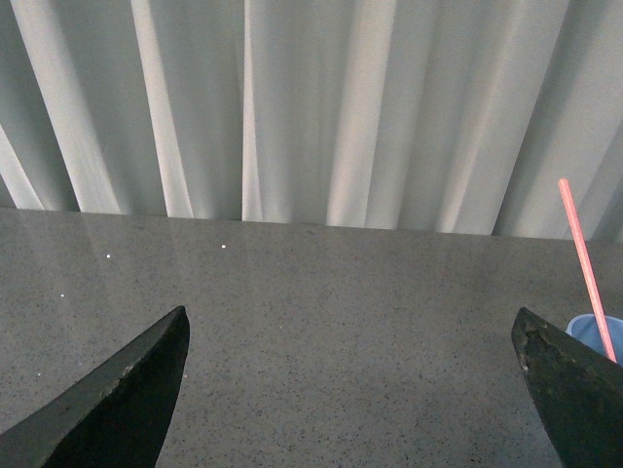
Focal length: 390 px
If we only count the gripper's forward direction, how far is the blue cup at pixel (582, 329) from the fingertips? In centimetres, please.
18.7

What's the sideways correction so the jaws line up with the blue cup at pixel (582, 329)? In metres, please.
0.241 to the right

